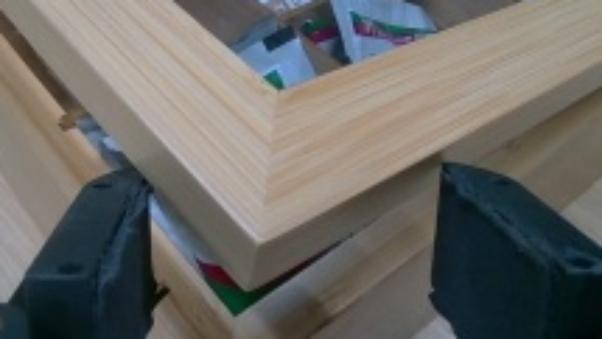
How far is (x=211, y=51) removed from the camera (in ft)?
0.375

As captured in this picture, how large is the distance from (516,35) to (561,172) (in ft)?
0.215

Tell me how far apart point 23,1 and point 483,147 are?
0.098m

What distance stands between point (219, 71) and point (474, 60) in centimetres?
5.7

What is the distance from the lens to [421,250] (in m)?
0.125

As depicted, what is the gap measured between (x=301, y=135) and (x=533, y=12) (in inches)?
3.77

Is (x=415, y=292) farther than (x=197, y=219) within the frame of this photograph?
Yes

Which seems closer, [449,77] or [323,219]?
[323,219]

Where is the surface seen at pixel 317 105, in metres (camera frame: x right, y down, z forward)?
(0.003, -0.011, 0.106)

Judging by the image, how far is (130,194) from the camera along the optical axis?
0.289 ft

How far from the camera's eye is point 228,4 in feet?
0.644

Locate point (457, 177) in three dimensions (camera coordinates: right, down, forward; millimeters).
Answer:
(23, 1, 94)

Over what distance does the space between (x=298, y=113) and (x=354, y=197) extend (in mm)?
19

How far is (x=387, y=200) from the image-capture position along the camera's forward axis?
0.326 feet

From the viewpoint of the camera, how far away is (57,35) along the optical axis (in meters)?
0.113

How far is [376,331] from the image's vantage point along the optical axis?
0.524ft

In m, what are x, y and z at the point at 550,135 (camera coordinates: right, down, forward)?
(0.067, -0.009, 0.173)

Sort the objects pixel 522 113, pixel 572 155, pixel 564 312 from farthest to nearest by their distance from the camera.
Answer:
pixel 572 155
pixel 522 113
pixel 564 312

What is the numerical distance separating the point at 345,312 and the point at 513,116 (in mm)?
52

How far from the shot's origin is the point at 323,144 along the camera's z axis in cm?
9.7

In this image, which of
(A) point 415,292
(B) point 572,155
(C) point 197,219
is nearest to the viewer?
(C) point 197,219

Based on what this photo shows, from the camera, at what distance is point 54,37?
117 millimetres

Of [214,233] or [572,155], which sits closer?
[214,233]
